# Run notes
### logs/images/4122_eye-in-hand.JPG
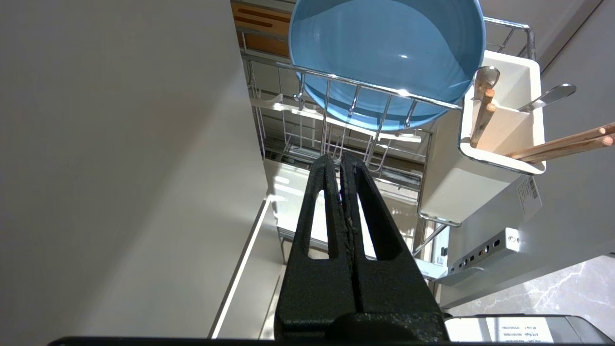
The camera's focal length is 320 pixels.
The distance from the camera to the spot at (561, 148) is 26.9 cm.
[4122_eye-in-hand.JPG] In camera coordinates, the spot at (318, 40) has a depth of 39.2 cm.
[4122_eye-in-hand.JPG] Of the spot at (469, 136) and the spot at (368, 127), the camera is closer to the spot at (469, 136).
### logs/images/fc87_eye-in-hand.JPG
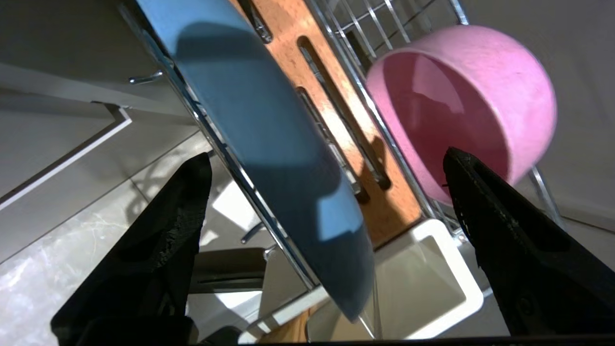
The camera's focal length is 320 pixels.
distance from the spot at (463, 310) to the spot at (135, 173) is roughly 73.2 cm
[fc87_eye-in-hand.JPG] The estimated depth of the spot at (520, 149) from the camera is 15.5 cm.
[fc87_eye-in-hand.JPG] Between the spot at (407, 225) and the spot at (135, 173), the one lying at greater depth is the spot at (135, 173).
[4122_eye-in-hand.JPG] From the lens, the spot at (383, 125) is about 40.7 cm away.
